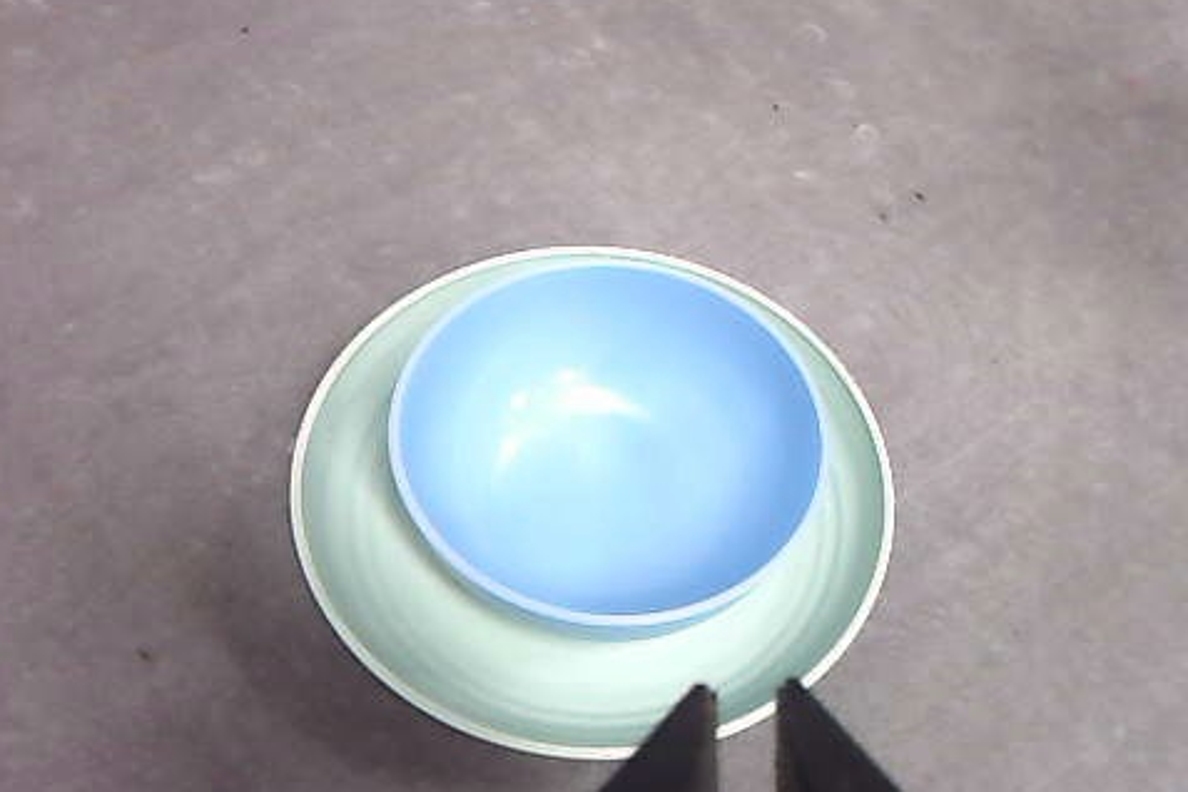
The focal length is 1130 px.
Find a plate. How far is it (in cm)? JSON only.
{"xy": [843, 569], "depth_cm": 38.3}
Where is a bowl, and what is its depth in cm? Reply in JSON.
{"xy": [608, 442], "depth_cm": 40.7}
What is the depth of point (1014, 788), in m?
0.37
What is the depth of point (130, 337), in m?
0.41
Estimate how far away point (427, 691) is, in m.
0.33
